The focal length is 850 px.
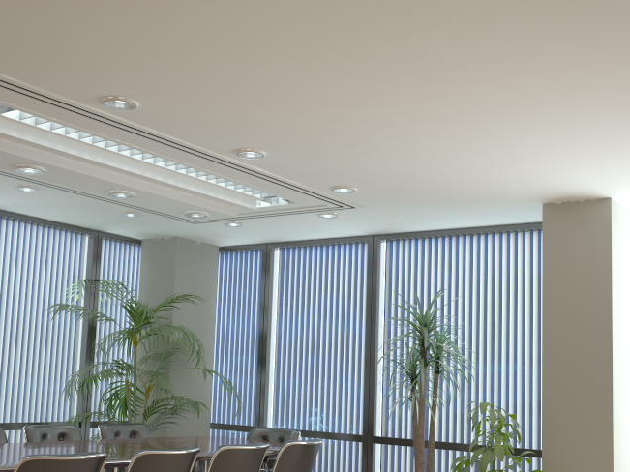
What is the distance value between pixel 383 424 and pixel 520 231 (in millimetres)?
2580

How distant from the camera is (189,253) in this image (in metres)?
10.5

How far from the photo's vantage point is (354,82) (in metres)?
4.88

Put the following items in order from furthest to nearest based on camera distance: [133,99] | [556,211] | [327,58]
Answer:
[556,211] > [133,99] > [327,58]

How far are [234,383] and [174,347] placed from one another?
1.49 m

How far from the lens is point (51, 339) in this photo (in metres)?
9.63

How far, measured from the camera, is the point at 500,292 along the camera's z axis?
29.6ft

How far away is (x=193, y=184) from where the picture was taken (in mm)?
7330

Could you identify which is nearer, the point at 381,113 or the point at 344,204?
the point at 381,113

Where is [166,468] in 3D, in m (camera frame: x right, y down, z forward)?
(-1.00, 1.58, 5.68)

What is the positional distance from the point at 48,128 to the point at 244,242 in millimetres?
4801

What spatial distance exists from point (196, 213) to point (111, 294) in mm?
2411

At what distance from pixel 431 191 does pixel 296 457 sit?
2570mm

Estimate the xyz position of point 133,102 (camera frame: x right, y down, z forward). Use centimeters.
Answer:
(-113, -83, 528)

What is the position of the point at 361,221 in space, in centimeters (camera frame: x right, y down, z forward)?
(48, -15, 898)

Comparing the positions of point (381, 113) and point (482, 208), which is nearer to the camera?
point (381, 113)

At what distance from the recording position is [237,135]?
600 cm

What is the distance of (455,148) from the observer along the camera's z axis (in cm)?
616

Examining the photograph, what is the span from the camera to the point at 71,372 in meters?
9.79

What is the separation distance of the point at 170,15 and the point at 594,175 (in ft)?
13.2

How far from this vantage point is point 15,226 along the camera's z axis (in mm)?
9283

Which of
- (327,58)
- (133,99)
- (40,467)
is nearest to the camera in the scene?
(327,58)

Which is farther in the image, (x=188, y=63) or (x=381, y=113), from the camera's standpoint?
(x=381, y=113)
